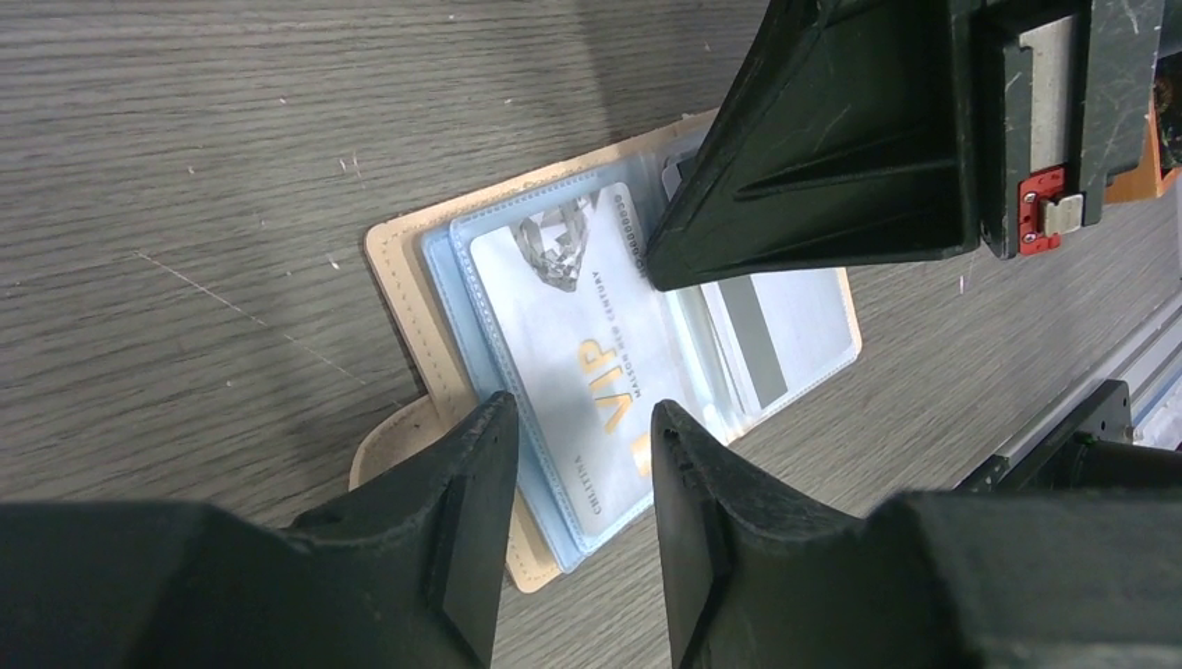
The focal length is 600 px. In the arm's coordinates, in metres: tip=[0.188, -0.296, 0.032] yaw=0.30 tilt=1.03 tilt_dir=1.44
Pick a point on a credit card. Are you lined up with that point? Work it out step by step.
Credit card: at (587, 363)
Spot straight below the gripper: (555, 406)
Offset right in the picture: about 0.009 m
Offset up in the picture: about 0.012 m
Picture right, in the arm's axes = (cos(yaw), sin(yaw)) = (cos(0.30), sin(0.30)) = (0.955, 0.296)
Picture up, in the arm's axes = (-sin(yaw), cos(yaw)) = (-0.296, 0.955)
Move = offset right * picture right + offset up * picture up = 0.009 * (0.955, 0.296) + 0.012 * (-0.296, 0.955) = (0.005, 0.014) m
Target = tip + move = (0.188, -0.296) + (0.005, 0.014) = (0.193, -0.282) m
Length of the move = sqrt(0.005^2 + 0.014^2) = 0.015 m
Lined up (within 0.02 m)? 0.015 < 0.02, so yes
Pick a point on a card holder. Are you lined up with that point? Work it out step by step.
Card holder: at (397, 300)
Spot straight below the gripper: (555, 406)
Offset right in the picture: about -0.041 m
Offset up in the picture: about 0.026 m
Picture right, in the arm's axes = (cos(yaw), sin(yaw)) = (cos(0.30), sin(0.30)) = (0.955, 0.296)
Picture up, in the arm's axes = (-sin(yaw), cos(yaw)) = (-0.296, 0.955)
Move = offset right * picture right + offset up * picture up = -0.041 * (0.955, 0.296) + 0.026 * (-0.296, 0.955) = (-0.047, 0.013) m
Target = tip + move = (0.188, -0.296) + (-0.047, 0.013) = (0.141, -0.283) m
Length of the move = sqrt((-0.047)^2 + 0.013^2) = 0.049 m
Lined up (within 0.02 m)? 0.049 >= 0.02, so no
